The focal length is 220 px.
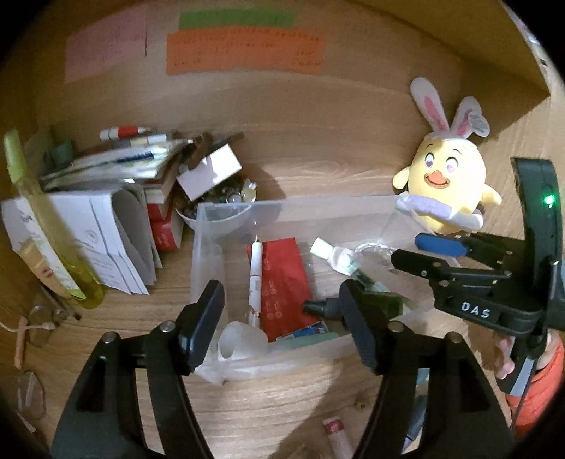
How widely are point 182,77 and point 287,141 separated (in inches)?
7.05

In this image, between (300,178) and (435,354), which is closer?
(435,354)

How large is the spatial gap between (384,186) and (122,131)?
464 mm

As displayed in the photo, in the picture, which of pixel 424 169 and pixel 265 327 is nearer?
pixel 265 327

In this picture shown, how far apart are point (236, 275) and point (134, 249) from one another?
0.118 m

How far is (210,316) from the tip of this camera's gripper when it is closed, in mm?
51

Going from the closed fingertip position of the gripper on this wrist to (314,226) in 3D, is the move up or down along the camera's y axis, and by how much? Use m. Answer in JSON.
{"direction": "up", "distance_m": 0.037}

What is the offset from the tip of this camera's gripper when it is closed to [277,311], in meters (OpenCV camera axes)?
(-0.004, 0.045, 0.067)

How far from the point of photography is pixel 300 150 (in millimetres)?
318

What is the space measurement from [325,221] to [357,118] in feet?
0.599

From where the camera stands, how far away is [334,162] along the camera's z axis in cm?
34.4

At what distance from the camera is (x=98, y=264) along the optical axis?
0.172 metres

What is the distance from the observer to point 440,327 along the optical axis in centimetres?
19.3

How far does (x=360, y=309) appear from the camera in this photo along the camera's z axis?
85 millimetres

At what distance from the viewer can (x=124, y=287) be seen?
194 millimetres

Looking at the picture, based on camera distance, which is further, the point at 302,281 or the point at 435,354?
the point at 302,281

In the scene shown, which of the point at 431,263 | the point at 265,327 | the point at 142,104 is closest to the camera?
the point at 431,263

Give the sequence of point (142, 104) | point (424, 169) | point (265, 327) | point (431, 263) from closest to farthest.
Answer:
point (431, 263)
point (265, 327)
point (142, 104)
point (424, 169)

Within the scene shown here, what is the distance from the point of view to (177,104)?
229mm

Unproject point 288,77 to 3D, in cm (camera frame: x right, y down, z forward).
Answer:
(0.9, -20.3, 24.1)

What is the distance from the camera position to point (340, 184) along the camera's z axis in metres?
0.375

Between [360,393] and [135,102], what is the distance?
1.386 feet

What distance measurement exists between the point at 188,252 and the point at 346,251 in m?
0.202

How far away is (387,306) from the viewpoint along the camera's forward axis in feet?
0.587

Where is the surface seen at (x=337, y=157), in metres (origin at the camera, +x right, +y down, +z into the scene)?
(0.091, -0.117, 0.338)

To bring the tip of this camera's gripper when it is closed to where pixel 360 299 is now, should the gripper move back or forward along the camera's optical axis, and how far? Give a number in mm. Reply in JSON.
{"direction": "back", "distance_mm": 38}

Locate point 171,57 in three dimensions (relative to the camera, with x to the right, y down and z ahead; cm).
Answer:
(-14.0, -21.7, 18.4)
